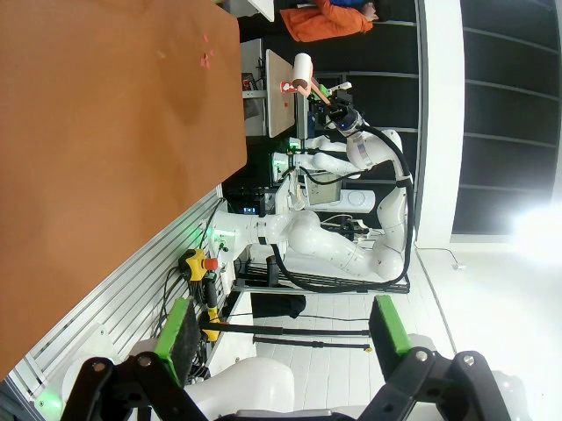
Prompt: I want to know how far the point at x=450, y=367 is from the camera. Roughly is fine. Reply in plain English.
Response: The distance between the lens and the point at x=450, y=367 is 106 mm.

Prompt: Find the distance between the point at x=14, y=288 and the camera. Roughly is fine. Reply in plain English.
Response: Relative to the camera, the point at x=14, y=288 sits at a depth of 278 mm.

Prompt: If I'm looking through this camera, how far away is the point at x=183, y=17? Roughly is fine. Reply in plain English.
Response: The depth of the point at x=183, y=17 is 669 mm.

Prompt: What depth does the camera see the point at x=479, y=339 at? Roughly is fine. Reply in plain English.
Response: Measured from the camera, the point at x=479, y=339 is 2725 mm away.

